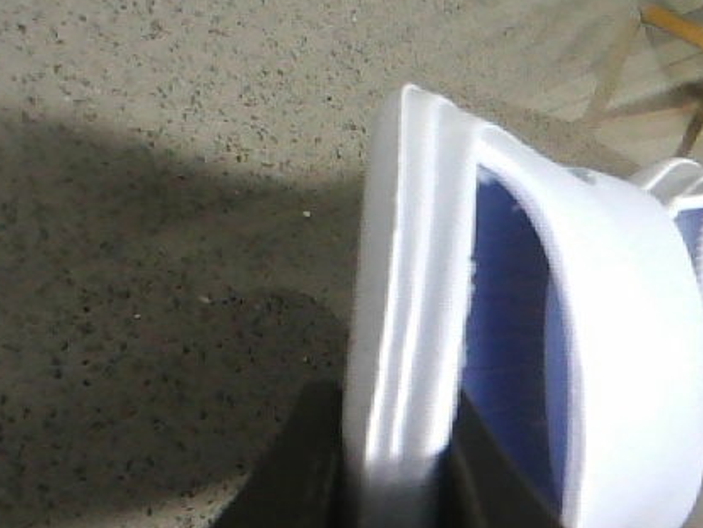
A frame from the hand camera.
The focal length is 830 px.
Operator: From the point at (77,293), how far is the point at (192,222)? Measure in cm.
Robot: 5.1
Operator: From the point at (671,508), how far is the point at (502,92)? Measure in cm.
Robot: 38.8
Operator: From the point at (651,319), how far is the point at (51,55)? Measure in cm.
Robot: 18.1
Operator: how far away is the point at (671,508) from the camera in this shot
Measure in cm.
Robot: 16.5
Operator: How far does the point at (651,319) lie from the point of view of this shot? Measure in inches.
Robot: 5.7
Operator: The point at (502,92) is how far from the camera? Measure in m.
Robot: 0.519
